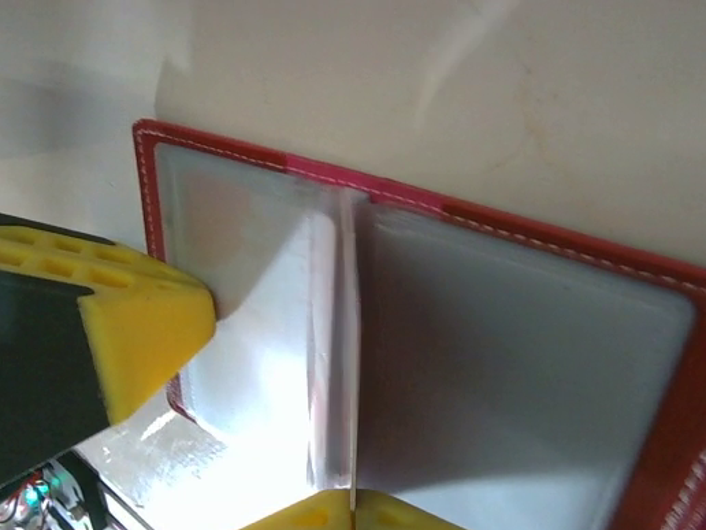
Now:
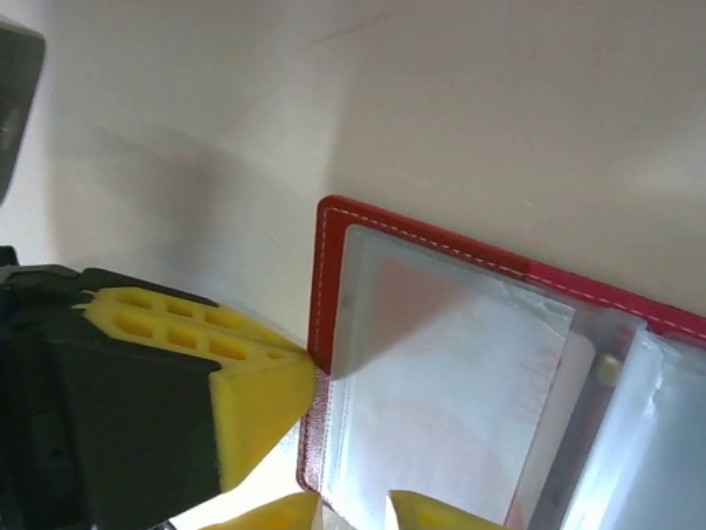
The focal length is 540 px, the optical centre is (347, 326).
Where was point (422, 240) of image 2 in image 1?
[210, 150]
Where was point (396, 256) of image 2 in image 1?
[191, 168]
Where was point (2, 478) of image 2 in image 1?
out of view
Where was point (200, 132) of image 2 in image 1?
[40, 77]
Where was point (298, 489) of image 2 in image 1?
[173, 412]
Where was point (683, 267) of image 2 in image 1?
[389, 141]
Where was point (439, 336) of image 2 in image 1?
[233, 237]
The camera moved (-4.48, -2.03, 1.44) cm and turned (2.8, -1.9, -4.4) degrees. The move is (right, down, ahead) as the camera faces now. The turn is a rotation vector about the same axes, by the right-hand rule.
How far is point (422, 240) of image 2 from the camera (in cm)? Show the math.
Same point in image 1: (210, 150)
Lens distortion: small
With the camera's turn undone = (210, 150) rotated by (-2.8, 1.9, 4.4) degrees = (243, 171)
Disparity in x = 243 - 422 = -179 px
Pixels from centre = 243 - 347 = -104 px
Depth = (focal length · move right - pixels from centre · move ahead) / disparity = (540 · (-4.48) - (-104) · 1.44) / (-179) = (-2419.2 - (-149.76)) / (-179) = -2269.44 / (-179) = 12.7 cm
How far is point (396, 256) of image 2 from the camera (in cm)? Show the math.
Same point in image 1: (191, 168)
Lens distortion: small
With the camera's turn undone = (191, 168) rotated by (-2.8, 1.9, 4.4) degrees = (223, 187)
Disparity in x = 223 - 396 = -173 px
Pixels from centre = 223 - 347 = -124 px
Depth = (focal length · move right - pixels from centre · move ahead) / disparity = (540 · (-4.48) - (-124) · 1.44) / (-173) = (-2419.2 - (-178.56)) / (-173) = -2240.64 / (-173) = 13.0 cm
